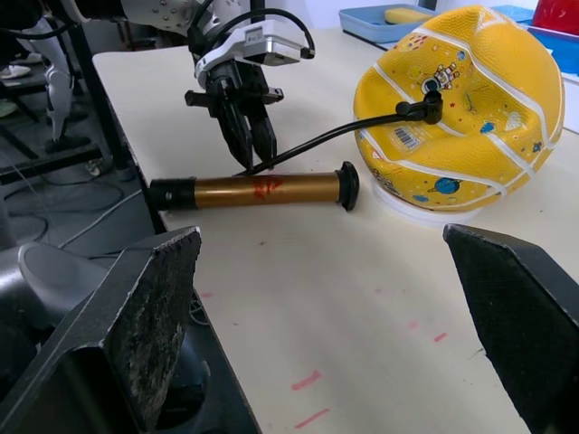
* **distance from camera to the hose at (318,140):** 335 mm
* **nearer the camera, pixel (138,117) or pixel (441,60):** pixel (441,60)
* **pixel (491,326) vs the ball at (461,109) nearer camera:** pixel (491,326)
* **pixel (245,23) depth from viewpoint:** 332 mm
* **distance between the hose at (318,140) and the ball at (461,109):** 124 mm
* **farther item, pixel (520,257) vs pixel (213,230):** pixel (213,230)
